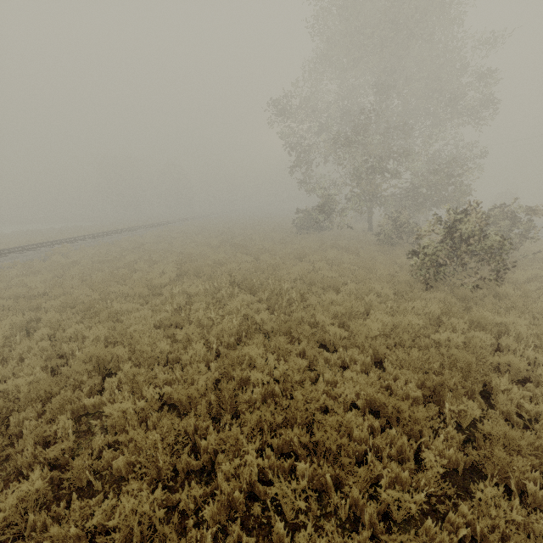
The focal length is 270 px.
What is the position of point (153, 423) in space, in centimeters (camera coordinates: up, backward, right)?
(-251, -448, -195)

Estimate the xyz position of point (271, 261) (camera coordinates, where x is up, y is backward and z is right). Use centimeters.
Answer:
(51, -1419, 2)

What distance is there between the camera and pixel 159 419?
4.61 m

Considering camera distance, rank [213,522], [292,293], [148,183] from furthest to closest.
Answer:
1. [148,183]
2. [292,293]
3. [213,522]

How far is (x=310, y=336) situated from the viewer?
6.78 meters

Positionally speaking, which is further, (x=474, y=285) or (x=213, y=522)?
(x=474, y=285)

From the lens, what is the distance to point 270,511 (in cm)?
340

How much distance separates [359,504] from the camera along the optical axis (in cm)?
332

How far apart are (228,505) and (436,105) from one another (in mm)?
23698

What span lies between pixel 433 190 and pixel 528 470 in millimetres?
18534

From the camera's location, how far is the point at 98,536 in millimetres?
2893

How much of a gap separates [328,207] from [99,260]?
51.4ft

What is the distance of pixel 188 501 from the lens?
11.1 ft

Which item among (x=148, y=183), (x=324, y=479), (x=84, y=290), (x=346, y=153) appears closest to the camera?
(x=324, y=479)

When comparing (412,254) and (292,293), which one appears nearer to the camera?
(292,293)

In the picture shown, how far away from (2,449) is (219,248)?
632 inches

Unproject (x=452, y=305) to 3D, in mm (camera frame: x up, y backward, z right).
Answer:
(-1041, -8227, 5489)

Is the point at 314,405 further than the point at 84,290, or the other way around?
the point at 84,290

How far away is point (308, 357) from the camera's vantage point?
238 inches

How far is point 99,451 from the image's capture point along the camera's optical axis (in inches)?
169

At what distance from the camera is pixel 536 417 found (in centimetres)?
427

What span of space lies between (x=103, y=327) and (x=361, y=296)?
814 cm

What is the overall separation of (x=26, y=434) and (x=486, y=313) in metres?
10.1
